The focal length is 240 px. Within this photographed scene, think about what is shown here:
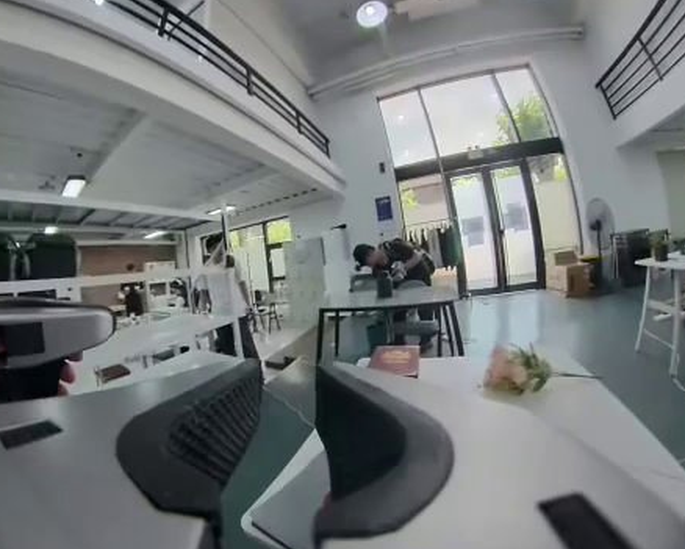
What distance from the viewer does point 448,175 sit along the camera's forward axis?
4.290m

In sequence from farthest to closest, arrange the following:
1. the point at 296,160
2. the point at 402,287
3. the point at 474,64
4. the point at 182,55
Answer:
1. the point at 474,64
2. the point at 296,160
3. the point at 402,287
4. the point at 182,55

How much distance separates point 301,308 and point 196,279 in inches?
117.03

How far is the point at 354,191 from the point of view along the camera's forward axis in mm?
4614

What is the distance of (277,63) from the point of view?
10.441 feet

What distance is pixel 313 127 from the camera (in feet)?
12.960

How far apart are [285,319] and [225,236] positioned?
11.813ft

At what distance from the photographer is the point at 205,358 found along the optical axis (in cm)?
182.7

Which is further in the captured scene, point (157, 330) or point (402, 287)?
point (402, 287)

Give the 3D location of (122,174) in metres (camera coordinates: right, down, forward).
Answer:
(-2.861, -1.281, 2.099)

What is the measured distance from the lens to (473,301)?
4303mm

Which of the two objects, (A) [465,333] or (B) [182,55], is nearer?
(B) [182,55]

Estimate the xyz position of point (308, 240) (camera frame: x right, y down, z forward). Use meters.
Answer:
(-0.658, -0.683, 4.661)

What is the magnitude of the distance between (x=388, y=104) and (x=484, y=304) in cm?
433.5

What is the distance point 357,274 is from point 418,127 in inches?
126.78

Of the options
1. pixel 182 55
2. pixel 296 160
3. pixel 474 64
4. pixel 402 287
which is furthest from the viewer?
pixel 474 64

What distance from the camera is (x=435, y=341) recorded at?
2314 millimetres

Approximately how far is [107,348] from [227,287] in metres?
1.045

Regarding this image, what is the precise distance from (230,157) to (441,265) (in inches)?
149.55

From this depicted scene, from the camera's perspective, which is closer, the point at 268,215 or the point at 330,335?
the point at 330,335

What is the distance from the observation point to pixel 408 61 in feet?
11.904

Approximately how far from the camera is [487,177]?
409.2 centimetres

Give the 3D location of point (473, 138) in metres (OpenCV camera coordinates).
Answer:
(2.647, -2.512, 4.021)
